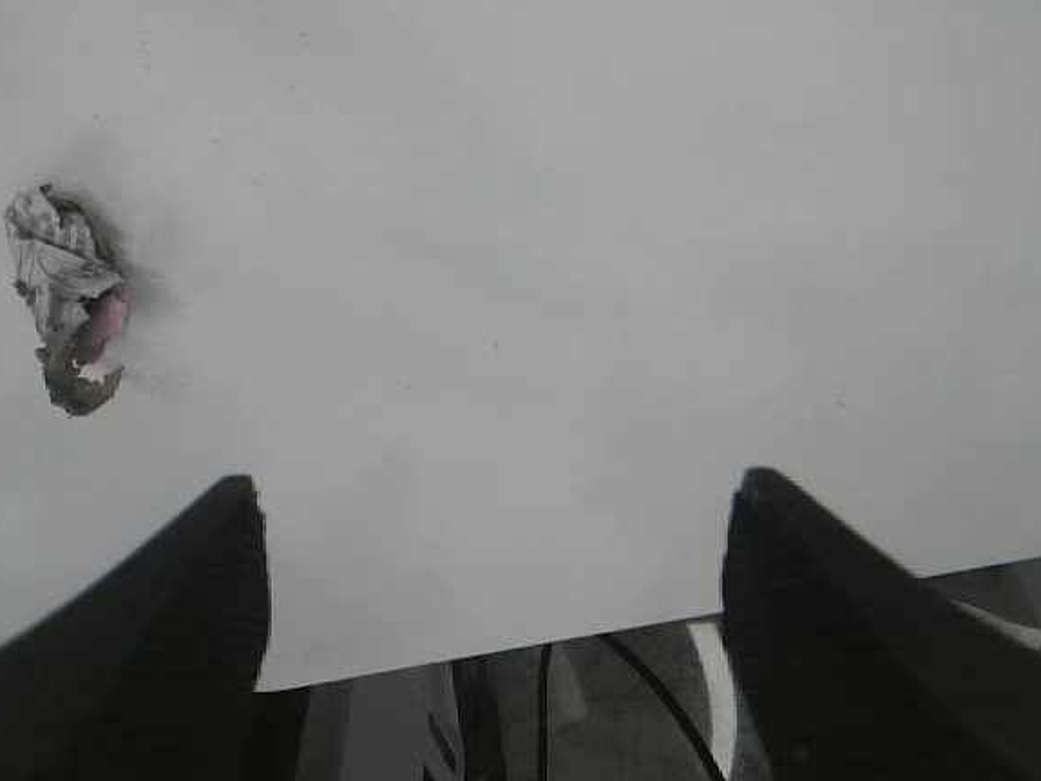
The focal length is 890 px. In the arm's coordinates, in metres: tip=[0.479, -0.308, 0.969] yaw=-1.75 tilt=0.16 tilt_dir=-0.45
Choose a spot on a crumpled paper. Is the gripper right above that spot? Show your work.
Crumpled paper: pixel (64, 298)
Going straight down, the gripper lands at: (458, 240)
Gap right in the image ~ -0.120 m
Gap up in the image ~ -0.014 m
Image right, in the arm's axes = (cos(yaw), sin(yaw)) = (cos(-1.75), sin(-1.75)) = (-0.178, -0.984)
Image up, in the arm's axes = (-sin(yaw), cos(yaw)) = (0.984, -0.178)
Move = gap right * image right + gap up * image up = -0.120 * (-0.178, -0.984) + (-0.014) * (0.984, -0.178) = (0.008, 0.121) m
Target = tip + move = (0.479, -0.308) + (0.008, 0.121) = (0.487, -0.187) m
Length of the move = sqrt(0.008**2 + 0.121**2) = 0.121 m
Lined up (within 0.02 m)? 0.121 >= 0.02, so no
